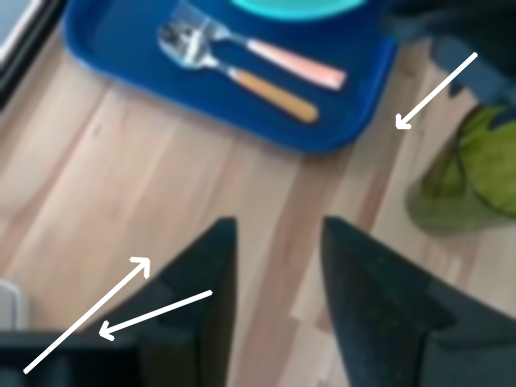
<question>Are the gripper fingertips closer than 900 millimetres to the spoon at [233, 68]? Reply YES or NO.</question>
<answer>YES</answer>
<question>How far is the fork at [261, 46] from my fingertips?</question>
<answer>Around 418 millimetres</answer>
